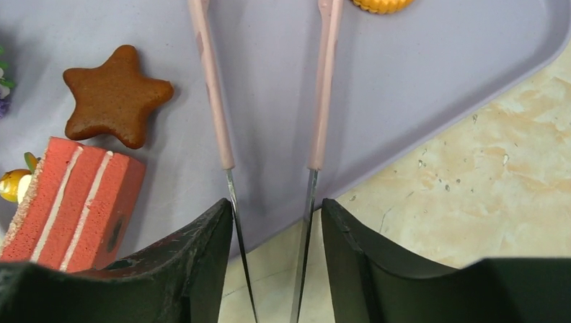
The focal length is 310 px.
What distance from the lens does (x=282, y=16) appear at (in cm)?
16.4

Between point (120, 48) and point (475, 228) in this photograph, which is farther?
point (475, 228)

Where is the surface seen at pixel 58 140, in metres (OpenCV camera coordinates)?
(-0.094, -0.009, 0.128)

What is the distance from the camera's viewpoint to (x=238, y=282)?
0.166 metres

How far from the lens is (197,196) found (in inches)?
6.33

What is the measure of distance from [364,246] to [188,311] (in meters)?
0.049

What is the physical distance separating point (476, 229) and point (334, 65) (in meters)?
0.125

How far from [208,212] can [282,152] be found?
5.7 cm

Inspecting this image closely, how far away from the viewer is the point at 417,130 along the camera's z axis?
0.566ft

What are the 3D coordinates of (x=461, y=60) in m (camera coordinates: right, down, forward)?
(0.100, -0.058, 0.175)

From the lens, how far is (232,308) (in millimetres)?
165

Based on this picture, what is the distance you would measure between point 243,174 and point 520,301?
0.140 metres

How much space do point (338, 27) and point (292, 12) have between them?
2.6cm

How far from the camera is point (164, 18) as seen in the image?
6.20 inches

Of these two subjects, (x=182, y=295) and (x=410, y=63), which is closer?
(x=182, y=295)

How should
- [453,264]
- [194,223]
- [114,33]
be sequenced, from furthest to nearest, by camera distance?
[453,264], [114,33], [194,223]

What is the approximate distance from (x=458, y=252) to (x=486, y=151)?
61mm

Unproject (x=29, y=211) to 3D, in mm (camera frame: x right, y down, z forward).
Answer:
(-102, 20, 123)

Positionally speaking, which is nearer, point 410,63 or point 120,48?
point 120,48

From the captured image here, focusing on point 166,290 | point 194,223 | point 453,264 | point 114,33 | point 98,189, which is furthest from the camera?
point 453,264

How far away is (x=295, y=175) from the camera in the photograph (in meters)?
0.166

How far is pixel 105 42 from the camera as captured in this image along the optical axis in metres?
0.155

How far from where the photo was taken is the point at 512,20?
178mm
